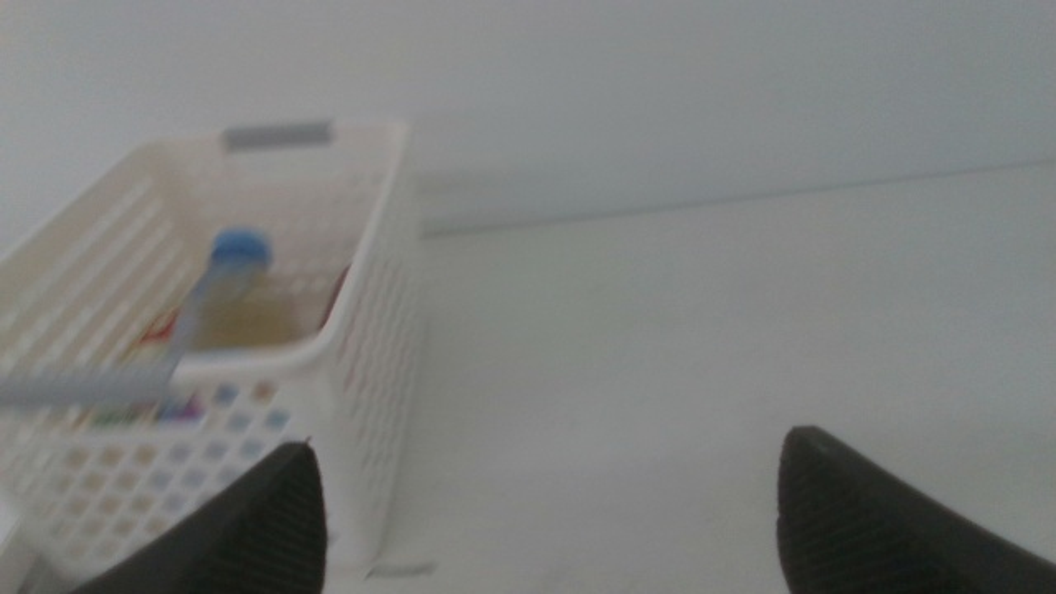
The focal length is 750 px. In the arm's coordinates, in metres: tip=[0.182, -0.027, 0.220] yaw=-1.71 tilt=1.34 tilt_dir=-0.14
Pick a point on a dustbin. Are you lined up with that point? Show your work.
Dustbin: pixel (372, 330)
Where the gripper would land, going straight down: below the picture
Gap right in the picture ≈ -0.083 m
Gap up in the picture ≈ 0.212 m
Picture right, in the arm's axes = (cos(yaw), sin(yaw)) = (cos(-1.71), sin(-1.71)) = (-0.139, -0.990)
Picture up, in the arm's axes = (-sin(yaw), cos(yaw)) = (0.990, -0.139)
Move = gap right · picture right + gap up · picture up = -0.083 · (-0.139, -0.990) + 0.212 · (0.990, -0.139) = (0.221, 0.053) m
Target = tip + move = (0.182, -0.027) + (0.221, 0.053) = (0.403, 0.026) m
Distance to move = √(0.221² + 0.053²) = 0.227 m
Lined up (within 0.02 m)? 0.227 ≥ 0.02, so no
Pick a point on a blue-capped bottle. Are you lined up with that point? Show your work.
Blue-capped bottle: pixel (216, 297)
Where the gripper would land, going straight down: below the picture
Gap right in the picture ≈ -0.197 m
Gap up in the picture ≈ 0.299 m
Picture right, in the arm's axes = (cos(yaw), sin(yaw)) = (cos(-1.71), sin(-1.71)) = (-0.139, -0.990)
Picture up, in the arm's axes = (-sin(yaw), cos(yaw)) = (0.990, -0.139)
Move = gap right · picture right + gap up · picture up = -0.197 · (-0.139, -0.990) + 0.299 · (0.990, -0.139) = (0.323, 0.153) m
Target = tip + move = (0.182, -0.027) + (0.323, 0.153) = (0.505, 0.126) m
Distance to move = √(0.323² + 0.153²) = 0.357 m
Lined up (within 0.02 m)? 0.357 ≥ 0.02, so no
